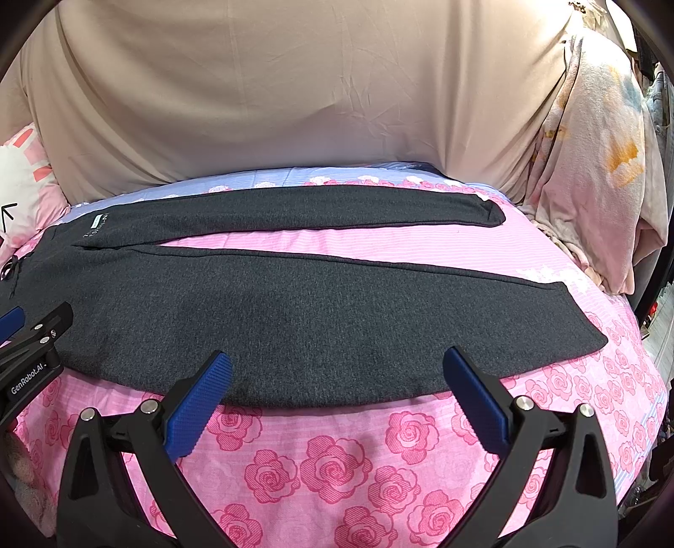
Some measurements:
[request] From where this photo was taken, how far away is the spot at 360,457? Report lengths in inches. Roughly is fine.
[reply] The depth at the spot at 360,457 is 5 inches.
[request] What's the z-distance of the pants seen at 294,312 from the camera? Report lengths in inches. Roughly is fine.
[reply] In camera coordinates, the pants seen at 294,312 have a depth of 8 inches.
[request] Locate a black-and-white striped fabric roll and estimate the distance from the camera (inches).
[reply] There isn't a black-and-white striped fabric roll in this view.
